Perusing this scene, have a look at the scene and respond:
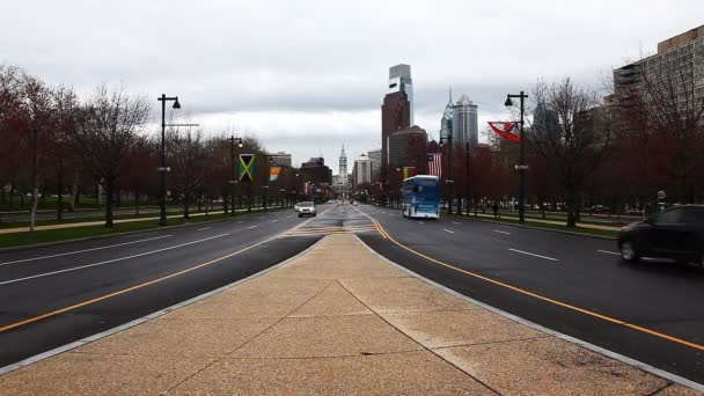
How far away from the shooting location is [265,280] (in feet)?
37.8

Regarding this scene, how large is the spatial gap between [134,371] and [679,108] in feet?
111

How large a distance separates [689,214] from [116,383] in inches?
561

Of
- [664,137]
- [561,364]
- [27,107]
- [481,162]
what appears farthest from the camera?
[481,162]

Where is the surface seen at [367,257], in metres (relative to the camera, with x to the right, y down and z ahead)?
(0.47, 1.81, 15.95)

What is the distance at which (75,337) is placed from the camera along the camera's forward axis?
7047 millimetres

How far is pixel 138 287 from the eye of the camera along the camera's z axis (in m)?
11.3

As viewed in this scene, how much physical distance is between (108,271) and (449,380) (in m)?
11.8

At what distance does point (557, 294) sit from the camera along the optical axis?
10.2m

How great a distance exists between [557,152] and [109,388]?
1306 inches

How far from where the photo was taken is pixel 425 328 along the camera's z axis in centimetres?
705

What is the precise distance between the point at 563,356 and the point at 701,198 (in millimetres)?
37617

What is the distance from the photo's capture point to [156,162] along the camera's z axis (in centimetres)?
7362

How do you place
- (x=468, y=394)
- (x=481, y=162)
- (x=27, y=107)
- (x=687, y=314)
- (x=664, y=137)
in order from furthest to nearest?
(x=481, y=162), (x=27, y=107), (x=664, y=137), (x=687, y=314), (x=468, y=394)

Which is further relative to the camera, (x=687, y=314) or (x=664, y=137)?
(x=664, y=137)

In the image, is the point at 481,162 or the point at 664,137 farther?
the point at 481,162

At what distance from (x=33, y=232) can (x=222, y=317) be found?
2437 cm

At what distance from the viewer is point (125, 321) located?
7977 mm

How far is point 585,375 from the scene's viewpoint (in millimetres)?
5188

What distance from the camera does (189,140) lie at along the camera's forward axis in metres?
51.2

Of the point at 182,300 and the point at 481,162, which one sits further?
the point at 481,162

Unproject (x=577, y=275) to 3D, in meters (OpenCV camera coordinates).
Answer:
(5.51, 1.88, 12.84)

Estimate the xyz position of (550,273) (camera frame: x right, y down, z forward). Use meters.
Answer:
(4.94, 1.89, 13.05)
